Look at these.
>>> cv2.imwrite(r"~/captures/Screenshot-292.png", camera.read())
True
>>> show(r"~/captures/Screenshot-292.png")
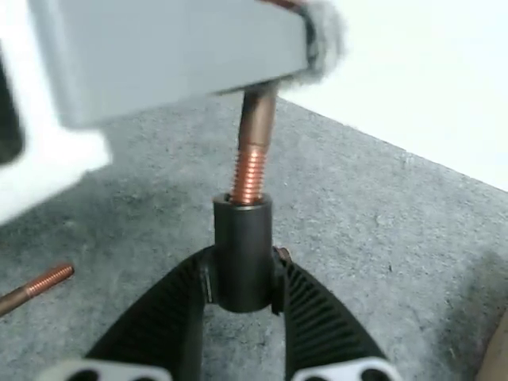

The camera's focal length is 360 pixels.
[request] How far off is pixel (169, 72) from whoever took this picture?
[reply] 6.9 centimetres.
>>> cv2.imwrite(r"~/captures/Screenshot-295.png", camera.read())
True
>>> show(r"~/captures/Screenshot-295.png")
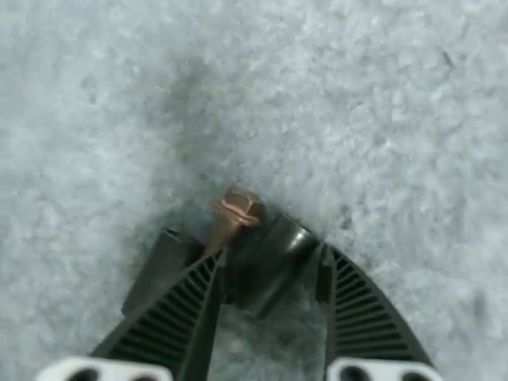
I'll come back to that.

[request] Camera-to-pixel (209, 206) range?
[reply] That's 14.5 centimetres.
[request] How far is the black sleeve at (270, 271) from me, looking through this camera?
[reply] Roughly 11.5 centimetres from the viewpoint.
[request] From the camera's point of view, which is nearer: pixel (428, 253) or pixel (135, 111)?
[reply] I'd say pixel (428, 253).
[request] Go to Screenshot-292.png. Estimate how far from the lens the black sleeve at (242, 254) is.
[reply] Maybe 11.2 centimetres.
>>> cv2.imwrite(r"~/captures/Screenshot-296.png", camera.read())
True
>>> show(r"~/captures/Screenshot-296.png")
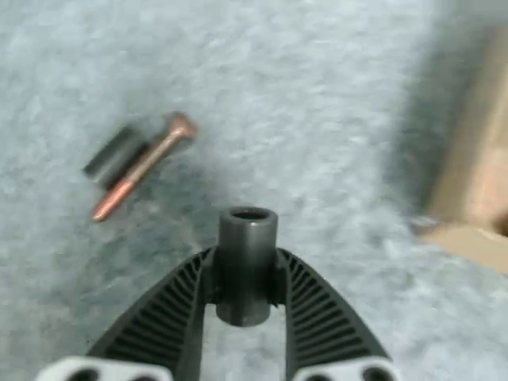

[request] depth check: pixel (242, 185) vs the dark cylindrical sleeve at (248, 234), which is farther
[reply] Pixel (242, 185) is further.
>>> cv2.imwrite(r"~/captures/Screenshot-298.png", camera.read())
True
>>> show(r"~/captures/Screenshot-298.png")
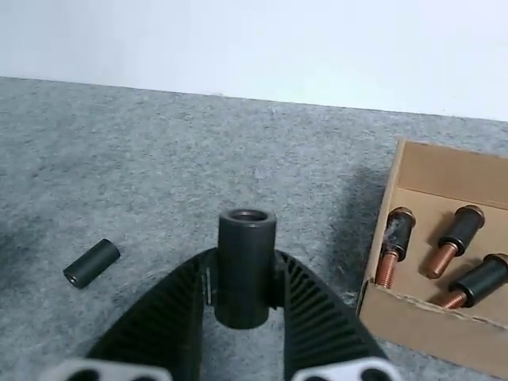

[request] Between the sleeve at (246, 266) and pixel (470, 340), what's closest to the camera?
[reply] Closer: the sleeve at (246, 266)
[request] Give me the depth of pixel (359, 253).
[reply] I'd say 26.2 centimetres.
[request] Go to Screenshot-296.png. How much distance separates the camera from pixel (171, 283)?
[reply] About 10.5 centimetres.
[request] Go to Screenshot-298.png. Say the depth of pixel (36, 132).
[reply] Pixel (36, 132) sits about 41.0 centimetres away.
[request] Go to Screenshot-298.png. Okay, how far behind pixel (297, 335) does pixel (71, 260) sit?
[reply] 17.6 centimetres behind.
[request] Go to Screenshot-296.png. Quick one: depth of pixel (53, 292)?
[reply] I'd estimate 18.6 centimetres.
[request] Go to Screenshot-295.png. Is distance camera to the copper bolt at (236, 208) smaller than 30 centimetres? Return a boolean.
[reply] true
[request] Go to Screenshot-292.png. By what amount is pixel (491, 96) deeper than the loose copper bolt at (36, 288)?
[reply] It's 15.6 centimetres deeper.
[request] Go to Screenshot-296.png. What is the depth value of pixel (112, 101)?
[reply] 21.9 centimetres.
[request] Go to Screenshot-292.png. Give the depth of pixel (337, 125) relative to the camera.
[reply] The depth is 48.1 centimetres.
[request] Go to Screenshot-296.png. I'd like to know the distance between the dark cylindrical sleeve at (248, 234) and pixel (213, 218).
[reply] Best guess: 8.2 centimetres.
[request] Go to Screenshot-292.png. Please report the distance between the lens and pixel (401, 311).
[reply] Around 25.3 centimetres.
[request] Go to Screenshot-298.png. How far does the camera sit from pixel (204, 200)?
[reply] 31.2 centimetres from the camera.
